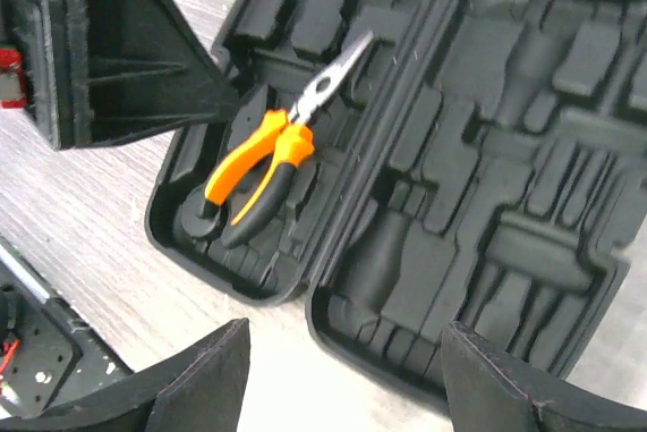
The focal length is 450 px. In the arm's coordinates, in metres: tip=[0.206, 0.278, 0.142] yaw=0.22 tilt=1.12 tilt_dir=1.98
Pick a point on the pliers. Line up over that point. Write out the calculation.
Pliers: pixel (282, 136)
Spot straight below the gripper: (417, 347)
Offset right in the picture ≈ -0.076 m
Offset up in the picture ≈ 0.131 m
Picture right, in the arm's axes = (cos(yaw), sin(yaw)) = (cos(0.22), sin(0.22)) = (0.976, 0.218)
Picture up, in the arm's axes = (-sin(yaw), cos(yaw)) = (-0.218, 0.976)
Move = offset right × picture right + offset up × picture up = -0.076 × (0.976, 0.218) + 0.131 × (-0.218, 0.976) = (-0.103, 0.111) m
New position = tip + move = (0.206, 0.278) + (-0.103, 0.111) = (0.103, 0.389) m
Length of the move = √((-0.103)² + 0.111²) = 0.151 m
Lined up before moving (within 0.02 m)? 0.151 ≥ 0.02, so no
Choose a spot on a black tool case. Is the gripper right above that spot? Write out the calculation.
Black tool case: pixel (499, 144)
Spot straight below the gripper: (417, 347)
Offset right in the picture ≈ 0.052 m
Offset up in the picture ≈ 0.111 m
Picture right, in the arm's axes = (cos(yaw), sin(yaw)) = (cos(0.22), sin(0.22)) = (0.976, 0.218)
Picture up, in the arm's axes = (-sin(yaw), cos(yaw)) = (-0.218, 0.976)
Move = offset right × picture right + offset up × picture up = 0.052 × (0.976, 0.218) + 0.111 × (-0.218, 0.976) = (0.027, 0.120) m
New position = tip + move = (0.206, 0.278) + (0.027, 0.120) = (0.233, 0.398) m
Length of the move = √(0.027² + 0.120²) = 0.123 m
Lined up (within 0.02 m)? 0.123 ≥ 0.02, so no
